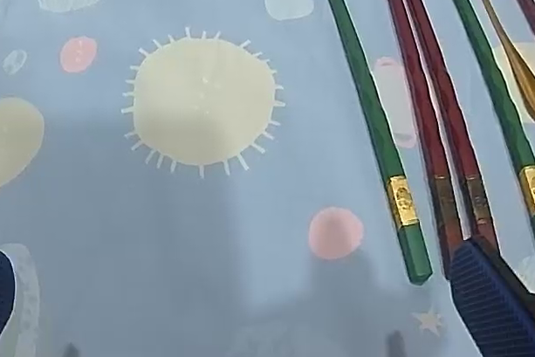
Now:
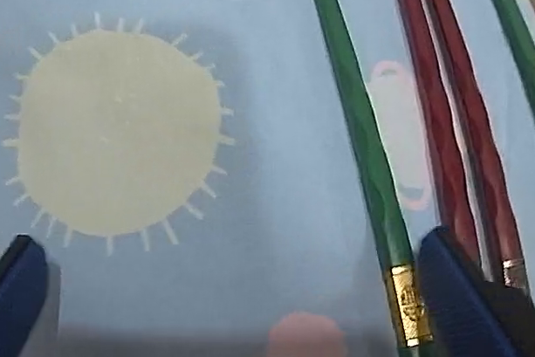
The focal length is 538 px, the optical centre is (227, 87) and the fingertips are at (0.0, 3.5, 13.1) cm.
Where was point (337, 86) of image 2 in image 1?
[351, 72]
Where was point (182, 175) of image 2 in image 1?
[250, 126]
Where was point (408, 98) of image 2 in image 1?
[399, 79]
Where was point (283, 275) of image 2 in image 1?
[318, 187]
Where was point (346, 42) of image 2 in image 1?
[357, 45]
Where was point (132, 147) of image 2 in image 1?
[215, 110]
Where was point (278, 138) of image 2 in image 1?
[313, 105]
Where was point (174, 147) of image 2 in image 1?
[244, 109]
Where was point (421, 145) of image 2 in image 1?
[409, 108]
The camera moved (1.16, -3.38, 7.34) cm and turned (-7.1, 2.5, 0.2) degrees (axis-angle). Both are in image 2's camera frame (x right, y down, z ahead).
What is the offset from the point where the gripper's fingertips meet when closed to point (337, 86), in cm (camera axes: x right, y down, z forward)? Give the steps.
In image 1: (351, 72)
Lens distortion: small
With the camera's turn undone = (351, 72) rotated by (7.1, -2.5, -0.2) degrees = (328, 5)
Parallax in y = 5 − 86 = -81 px
Pixels from centre = 5 − 87 = -82 px
Depth = (focal length × move down − pixels from centre × move ahead) / parallax = (538 × (-3.38) − (-82) × 7.34) / (-81) = (-1818.44 − (-601.88)) / (-81) = -1216.56 / (-81) = 15.0 cm
Right of the camera = (x − centre x) × depth / focal length = (337 − 227) × 15.0 / 538 = 3.1 cm
Down from the camera = (y − centre y) × depth / focal length = (86 − 87) × 15.0 / 538 = 0.0 cm
From the fingertips = (right, down, depth) − fingertips = (3.1, 0.0, 15.0) − (0.0, 3.5, 13.1) = (3.1, -3.5, 1.9) cm
Would the fingertips close on that exact spot? no
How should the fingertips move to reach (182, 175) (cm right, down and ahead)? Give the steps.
In image 1: (250, 126)
Lens distortion: small
With the camera's turn undone = (250, 126) rotated by (7.1, -2.5, -0.2) degrees = (226, 59)
Parallax in y = 59 − 175 = -116 px
Pixels from centre = 59 − 87 = -28 px
Depth = (focal length × move down − pixels from centre × move ahead) / parallax = (538 × (-3.38) − (-28) × 7.34) / (-116) = (-1818.44 − (-205.52)) / (-116) = -1612.92 / (-116) = 13.9 cm
Right of the camera = (x − centre x) × depth / focal length = (182 − 227) × 13.9 / 538 = -1.2 cm
Down from the camera = (y − centre y) × depth / focal length = (175 − 87) × 13.9 / 538 = 2.3 cm
From the fingertips = (right, down, depth) − fingertips = (-1.2, 2.3, 13.9) − (0.0, 3.5, 13.1) = (-1.2, -1.2, 0.8) cm
Would the fingertips close on that exact spot? maybe
